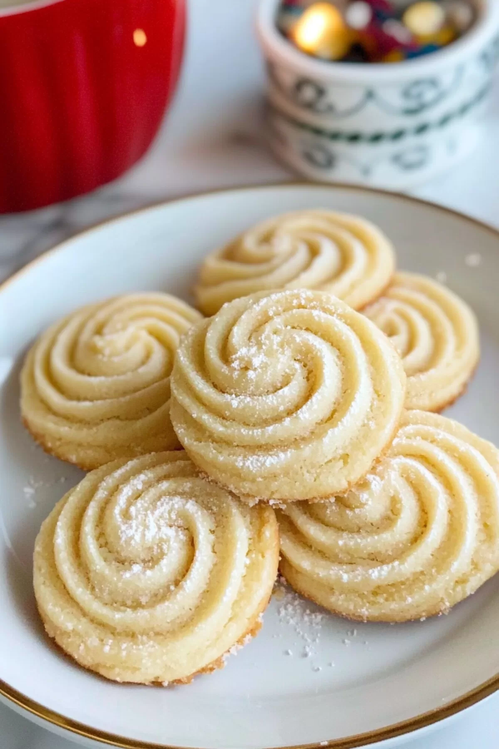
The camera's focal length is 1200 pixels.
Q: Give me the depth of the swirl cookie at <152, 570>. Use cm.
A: about 28.2 centimetres
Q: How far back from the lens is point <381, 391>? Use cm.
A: about 29.1 centimetres
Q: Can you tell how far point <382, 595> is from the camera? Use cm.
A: about 28.4 centimetres
